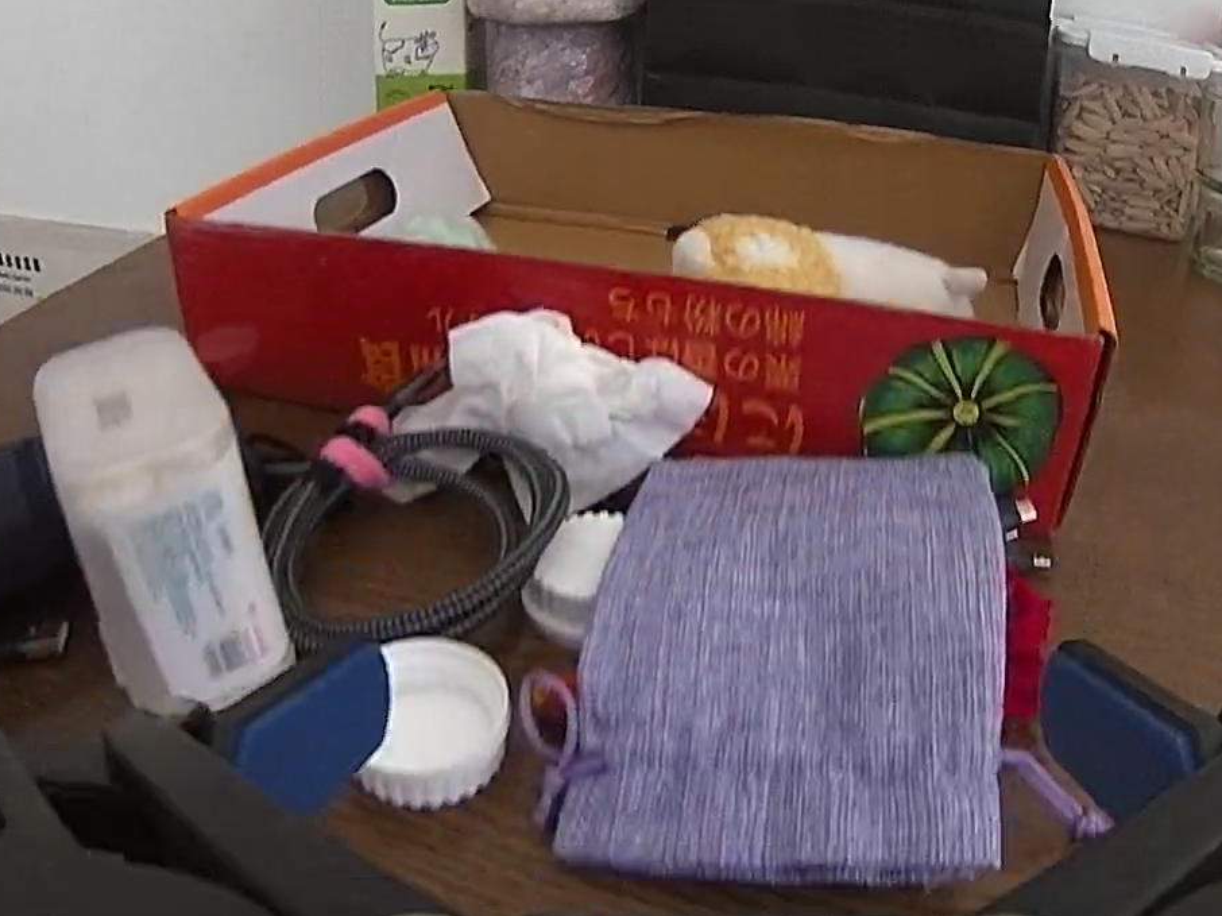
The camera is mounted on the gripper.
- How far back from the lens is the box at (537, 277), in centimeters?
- I'd say 29.7 centimeters.
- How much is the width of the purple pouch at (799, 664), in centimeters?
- I'd say 9.3 centimeters.
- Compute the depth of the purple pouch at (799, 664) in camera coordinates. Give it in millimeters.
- The purple pouch at (799, 664) sits about 216 millimeters away.
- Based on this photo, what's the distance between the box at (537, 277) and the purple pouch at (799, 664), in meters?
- roughly 0.144 meters
